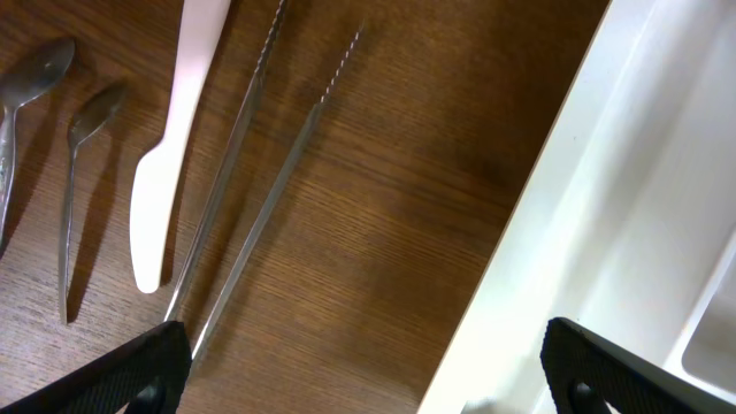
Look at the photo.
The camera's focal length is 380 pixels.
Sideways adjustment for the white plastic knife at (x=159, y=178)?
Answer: 11 cm to the left.
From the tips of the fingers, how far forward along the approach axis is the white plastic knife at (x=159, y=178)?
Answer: 11 cm.
